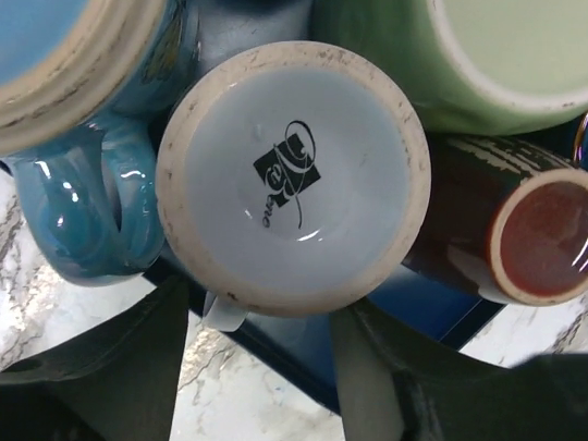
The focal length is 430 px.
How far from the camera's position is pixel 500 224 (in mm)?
123

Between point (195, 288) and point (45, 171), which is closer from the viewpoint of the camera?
point (45, 171)

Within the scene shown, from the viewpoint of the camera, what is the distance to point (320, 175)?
0.346 feet

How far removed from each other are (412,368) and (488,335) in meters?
0.20

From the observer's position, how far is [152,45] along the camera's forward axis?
80mm

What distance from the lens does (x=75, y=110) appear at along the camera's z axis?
0.08 meters

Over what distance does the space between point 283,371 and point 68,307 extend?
4.28 inches

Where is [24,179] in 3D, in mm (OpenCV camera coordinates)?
(-58, -9, 90)

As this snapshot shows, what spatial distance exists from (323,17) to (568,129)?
0.322 feet

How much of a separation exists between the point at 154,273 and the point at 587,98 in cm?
17.3

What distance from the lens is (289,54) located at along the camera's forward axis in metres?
0.09

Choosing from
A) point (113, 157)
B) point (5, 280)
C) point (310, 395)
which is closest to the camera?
point (113, 157)

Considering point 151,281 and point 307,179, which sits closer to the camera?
point 307,179

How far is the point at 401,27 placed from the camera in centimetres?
11.7

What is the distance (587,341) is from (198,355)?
0.22 m

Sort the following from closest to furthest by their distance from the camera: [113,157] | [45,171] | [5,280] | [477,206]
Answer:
[45,171] → [477,206] → [113,157] → [5,280]

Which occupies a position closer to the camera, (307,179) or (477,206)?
(307,179)

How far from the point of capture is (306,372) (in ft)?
0.73

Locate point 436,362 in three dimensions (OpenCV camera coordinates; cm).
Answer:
(2.5, 2.5, 7.5)

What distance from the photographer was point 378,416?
0.258ft

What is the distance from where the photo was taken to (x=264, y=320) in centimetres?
21.2

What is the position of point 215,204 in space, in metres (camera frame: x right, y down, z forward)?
(-0.019, -0.004, 0.100)

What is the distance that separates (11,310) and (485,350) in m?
0.25
